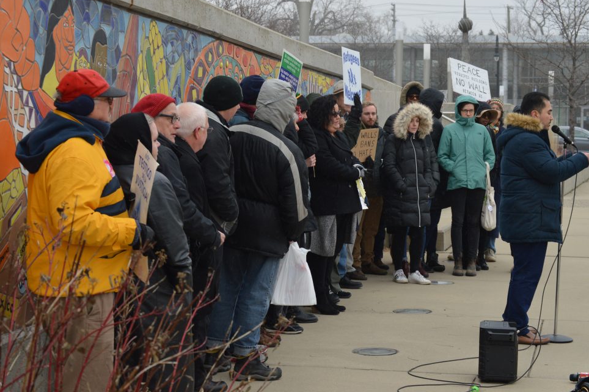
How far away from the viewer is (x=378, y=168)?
9.84 meters

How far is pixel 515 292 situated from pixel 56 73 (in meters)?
3.89

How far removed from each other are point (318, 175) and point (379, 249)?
9.16ft

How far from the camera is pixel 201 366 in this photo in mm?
5321

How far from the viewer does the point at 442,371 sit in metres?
6.18

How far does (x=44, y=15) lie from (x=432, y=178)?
18.8ft

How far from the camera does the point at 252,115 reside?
6809 millimetres

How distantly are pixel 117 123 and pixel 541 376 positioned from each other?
357cm

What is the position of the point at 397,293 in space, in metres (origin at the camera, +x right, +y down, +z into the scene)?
(1.13, 1.06, 9.34)

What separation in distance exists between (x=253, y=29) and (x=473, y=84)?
5.67 m

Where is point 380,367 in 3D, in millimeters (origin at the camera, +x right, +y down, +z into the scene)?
(638, 1268, 6293)

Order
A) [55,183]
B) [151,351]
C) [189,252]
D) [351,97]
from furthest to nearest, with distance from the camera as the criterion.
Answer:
[351,97], [189,252], [55,183], [151,351]

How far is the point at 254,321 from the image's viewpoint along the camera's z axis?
5.95 metres

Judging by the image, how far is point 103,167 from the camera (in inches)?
155

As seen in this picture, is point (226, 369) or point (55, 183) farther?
point (226, 369)

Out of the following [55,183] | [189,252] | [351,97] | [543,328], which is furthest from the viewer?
[351,97]

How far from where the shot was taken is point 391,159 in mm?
9563

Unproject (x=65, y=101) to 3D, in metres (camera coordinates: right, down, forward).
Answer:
(-1.08, -0.45, 4.01)

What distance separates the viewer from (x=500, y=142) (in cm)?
695

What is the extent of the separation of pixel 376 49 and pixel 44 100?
55664 millimetres

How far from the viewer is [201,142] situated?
516 centimetres

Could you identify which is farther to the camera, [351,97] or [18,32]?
[351,97]

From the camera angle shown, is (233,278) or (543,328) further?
(543,328)
